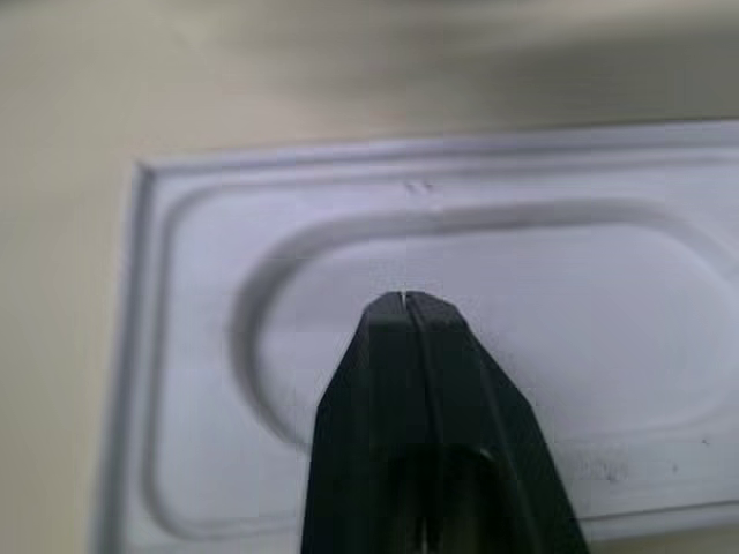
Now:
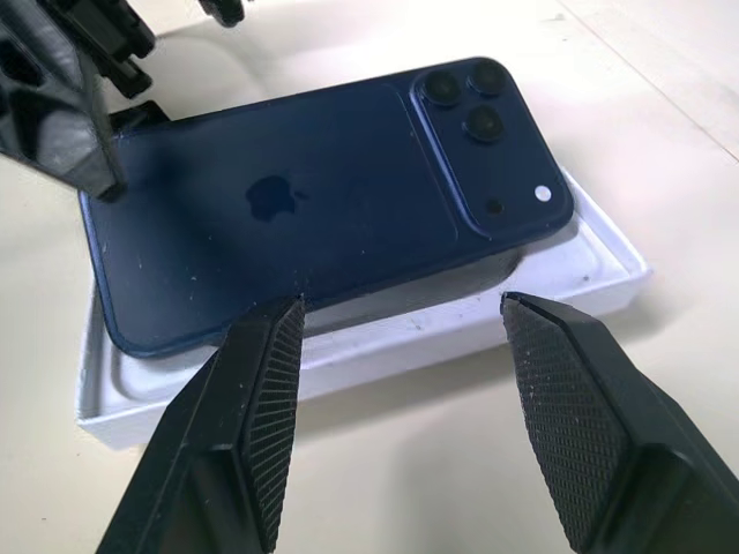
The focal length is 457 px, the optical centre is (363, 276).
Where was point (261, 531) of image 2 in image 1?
on the gripper
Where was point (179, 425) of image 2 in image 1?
on the gripper
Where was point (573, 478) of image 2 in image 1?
on the gripper
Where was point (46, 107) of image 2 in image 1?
moved
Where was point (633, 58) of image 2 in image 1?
out of view
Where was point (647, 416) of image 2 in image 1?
on the gripper
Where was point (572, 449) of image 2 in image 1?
on the gripper
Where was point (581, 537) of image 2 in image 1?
on the gripper
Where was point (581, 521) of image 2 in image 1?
on the gripper
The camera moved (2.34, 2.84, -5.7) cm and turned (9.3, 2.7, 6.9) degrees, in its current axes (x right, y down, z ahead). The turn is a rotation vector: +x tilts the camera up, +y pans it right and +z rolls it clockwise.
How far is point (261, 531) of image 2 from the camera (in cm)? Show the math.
Same point in image 1: it moves with the camera, so can't triangulate
Estimated depth ≈ 6.5 cm
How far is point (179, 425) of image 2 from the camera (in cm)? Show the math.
Same point in image 1: it moves with the camera, so can't triangulate
Estimated depth ≈ 6.1 cm
